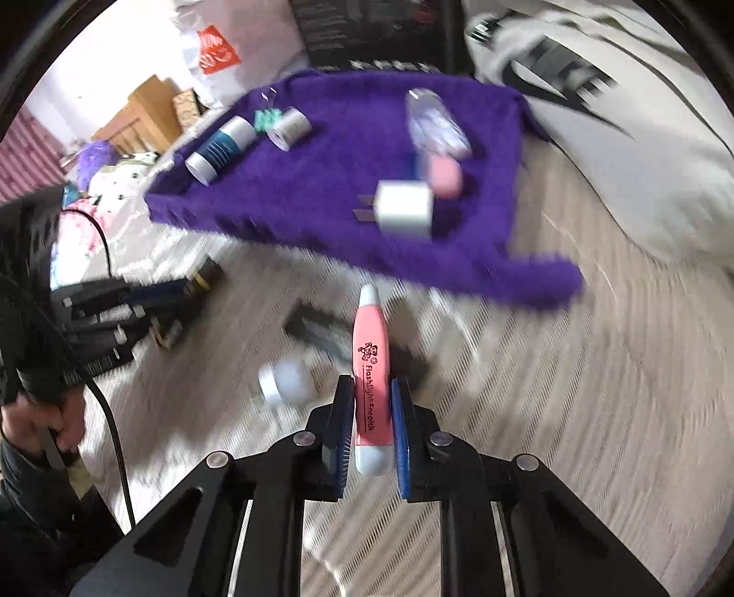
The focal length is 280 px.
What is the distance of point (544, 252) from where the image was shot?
0.493 feet

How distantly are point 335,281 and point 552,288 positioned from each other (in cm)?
11.9

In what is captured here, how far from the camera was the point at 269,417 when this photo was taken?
142 mm

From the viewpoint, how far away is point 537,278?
10.8 centimetres

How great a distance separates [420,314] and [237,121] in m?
0.268

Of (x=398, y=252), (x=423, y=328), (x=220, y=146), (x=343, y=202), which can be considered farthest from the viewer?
(x=220, y=146)

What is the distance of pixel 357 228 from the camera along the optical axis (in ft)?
0.429

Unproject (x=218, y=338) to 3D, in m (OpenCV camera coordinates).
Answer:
(-0.102, 0.017, 0.167)

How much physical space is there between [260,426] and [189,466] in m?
0.067

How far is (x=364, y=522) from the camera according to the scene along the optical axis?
112 mm

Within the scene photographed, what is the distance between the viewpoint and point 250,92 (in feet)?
0.864

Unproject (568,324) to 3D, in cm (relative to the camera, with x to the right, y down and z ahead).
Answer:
(11.0, 0.7, 13.1)

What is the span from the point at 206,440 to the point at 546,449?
193 mm

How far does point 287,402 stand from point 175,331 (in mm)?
112

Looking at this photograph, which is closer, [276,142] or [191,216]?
[191,216]

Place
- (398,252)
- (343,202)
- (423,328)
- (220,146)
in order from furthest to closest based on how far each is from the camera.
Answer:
(220,146)
(343,202)
(423,328)
(398,252)

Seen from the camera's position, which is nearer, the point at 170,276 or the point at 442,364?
the point at 442,364

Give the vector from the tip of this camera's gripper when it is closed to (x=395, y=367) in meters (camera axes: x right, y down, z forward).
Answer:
(0.009, -0.011, 0.002)

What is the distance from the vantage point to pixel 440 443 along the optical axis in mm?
73

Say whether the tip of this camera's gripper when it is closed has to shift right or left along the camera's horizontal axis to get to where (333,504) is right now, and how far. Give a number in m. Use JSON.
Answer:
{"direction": "left", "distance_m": 0.021}

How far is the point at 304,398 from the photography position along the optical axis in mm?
132

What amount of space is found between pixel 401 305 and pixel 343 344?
0.039 m

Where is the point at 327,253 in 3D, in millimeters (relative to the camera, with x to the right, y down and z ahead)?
(-26, -34, 158)

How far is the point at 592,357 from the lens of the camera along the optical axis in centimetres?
12.1

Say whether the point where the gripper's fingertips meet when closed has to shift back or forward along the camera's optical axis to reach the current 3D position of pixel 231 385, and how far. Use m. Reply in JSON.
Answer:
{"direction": "forward", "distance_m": 0.023}

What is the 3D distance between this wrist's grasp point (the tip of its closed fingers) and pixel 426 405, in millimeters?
26
